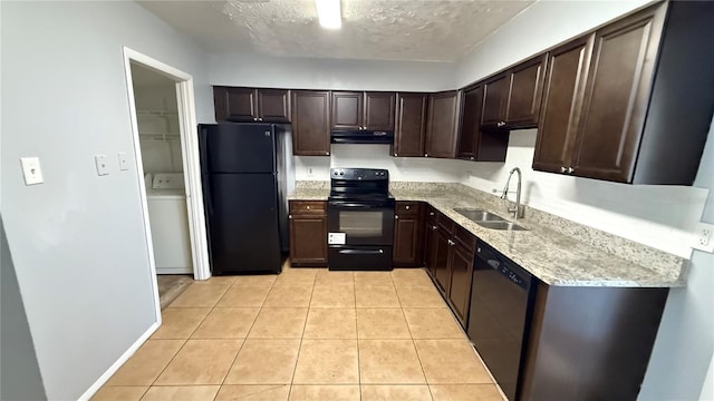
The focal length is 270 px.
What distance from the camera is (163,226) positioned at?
9.96 feet

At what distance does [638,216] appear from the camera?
1.50 m

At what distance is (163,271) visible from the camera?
3189 millimetres

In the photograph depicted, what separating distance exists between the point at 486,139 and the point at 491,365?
1972 millimetres

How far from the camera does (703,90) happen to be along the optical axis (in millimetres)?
1201

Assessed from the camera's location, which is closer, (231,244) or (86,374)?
(86,374)

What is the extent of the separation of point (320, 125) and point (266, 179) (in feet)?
3.16

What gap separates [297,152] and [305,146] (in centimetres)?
12

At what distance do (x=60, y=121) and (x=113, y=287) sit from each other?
1.07 meters

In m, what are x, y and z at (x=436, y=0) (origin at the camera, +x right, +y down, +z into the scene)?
(0.57, -1.43, 1.96)

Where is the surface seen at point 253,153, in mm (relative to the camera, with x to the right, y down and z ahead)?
(-1103, -507, 2932)

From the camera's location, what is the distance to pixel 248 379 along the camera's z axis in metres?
1.81

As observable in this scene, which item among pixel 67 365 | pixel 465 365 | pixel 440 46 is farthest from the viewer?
pixel 440 46

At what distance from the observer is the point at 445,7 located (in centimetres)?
206

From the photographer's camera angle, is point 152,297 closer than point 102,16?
No

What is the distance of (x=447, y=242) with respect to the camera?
2.60m

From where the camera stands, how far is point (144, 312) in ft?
7.02

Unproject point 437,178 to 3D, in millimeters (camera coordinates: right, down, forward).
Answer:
(1124, -302, 3812)

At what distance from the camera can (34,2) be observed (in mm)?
1312

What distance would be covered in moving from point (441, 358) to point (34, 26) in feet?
9.96

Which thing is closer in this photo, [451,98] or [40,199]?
[40,199]

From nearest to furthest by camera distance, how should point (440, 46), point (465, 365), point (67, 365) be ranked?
1. point (67, 365)
2. point (465, 365)
3. point (440, 46)

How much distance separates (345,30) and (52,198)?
241 cm
